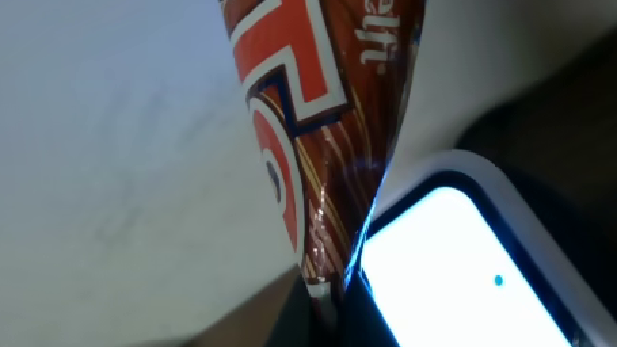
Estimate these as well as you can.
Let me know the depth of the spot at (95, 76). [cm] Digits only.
18.2
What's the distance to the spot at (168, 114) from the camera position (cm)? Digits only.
20.6
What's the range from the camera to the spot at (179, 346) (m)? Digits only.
0.507
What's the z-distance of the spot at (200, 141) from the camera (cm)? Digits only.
22.5
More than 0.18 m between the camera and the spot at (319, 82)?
No
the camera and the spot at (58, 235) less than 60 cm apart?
Yes
